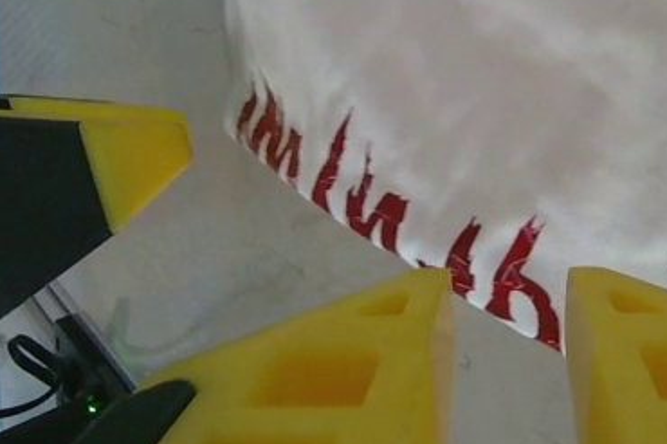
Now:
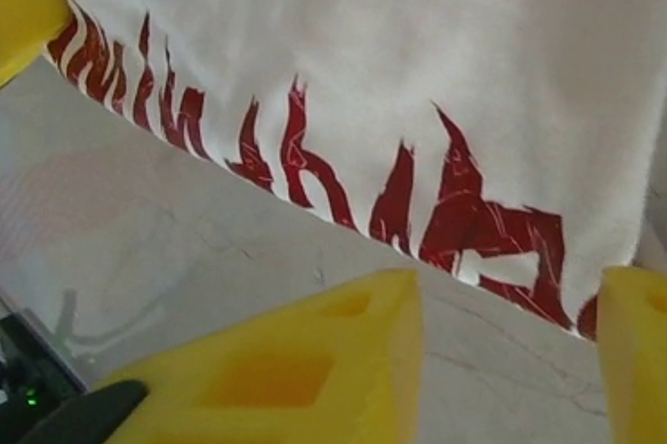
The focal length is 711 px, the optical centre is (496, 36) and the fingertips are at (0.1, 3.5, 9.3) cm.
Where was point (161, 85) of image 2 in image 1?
[353, 183]
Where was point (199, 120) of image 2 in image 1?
[399, 222]
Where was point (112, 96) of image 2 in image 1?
[287, 171]
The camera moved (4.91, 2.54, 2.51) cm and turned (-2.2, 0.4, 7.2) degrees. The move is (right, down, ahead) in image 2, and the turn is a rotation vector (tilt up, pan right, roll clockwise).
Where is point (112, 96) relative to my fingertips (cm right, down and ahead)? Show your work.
In image 1: (287, 171)
Lens distortion: small
With the camera's turn undone = (287, 171) rotated by (2.2, -0.4, -7.2) degrees = (300, 168)
Disparity in x = 300 - 112 = 188 px
Pixels from centre = 300 - 496 = -196 px
Depth = (focal length * move right - pixels from centre * move ahead) / disparity = (711 * 4.91 - (-196) * 2.51) / 188 = (3491.01 - (-491.96)) / 188 = 3982.97 / 188 = 21.2 cm
Right of the camera: about -11.6 cm
Down from the camera: about 1.8 cm
From the fingertips = (right, down, depth) - fingertips = (-11.6, 1.8, 21.2) - (0.1, 3.5, 9.3) = (-11.7, -1.7, 11.9) cm
Between the fingers? no
